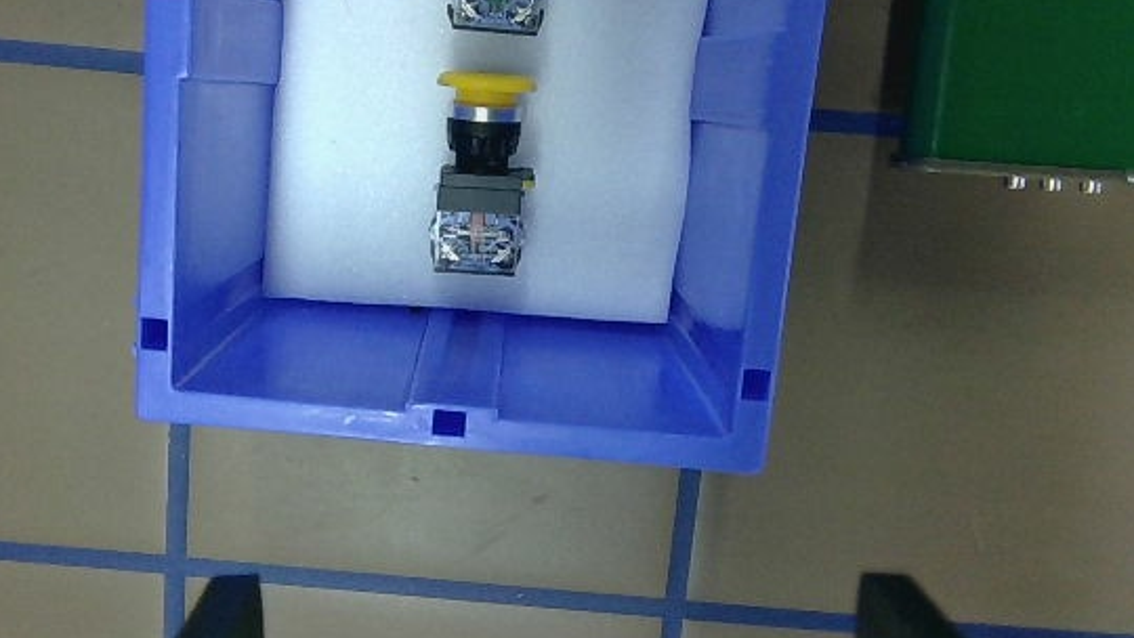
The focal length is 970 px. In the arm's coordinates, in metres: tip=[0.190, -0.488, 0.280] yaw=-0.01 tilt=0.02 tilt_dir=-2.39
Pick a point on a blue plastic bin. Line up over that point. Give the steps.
Blue plastic bin: at (677, 393)
Spot straight below the gripper: (534, 307)
Offset right in the image ≈ 0.049 m
Offset up in the image ≈ -0.019 m
Image right, in the arm's axes = (cos(yaw), sin(yaw)) = (cos(-0.01), sin(-0.01)) = (1.000, -0.010)
Image up, in the arm's axes = (-sin(yaw), cos(yaw)) = (0.010, 1.000)
Move = offset right × image right + offset up × image up = 0.049 × (1.000, -0.010) + (-0.019) × (0.010, 1.000) = (0.049, -0.019) m
New position = tip + move = (0.190, -0.488) + (0.049, -0.019) = (0.239, -0.507) m
Distance to move = √(0.049² + (-0.019)²) = 0.053 m
Lined up to begin with (within 0.02 m)? 0.053 ≥ 0.02, so no
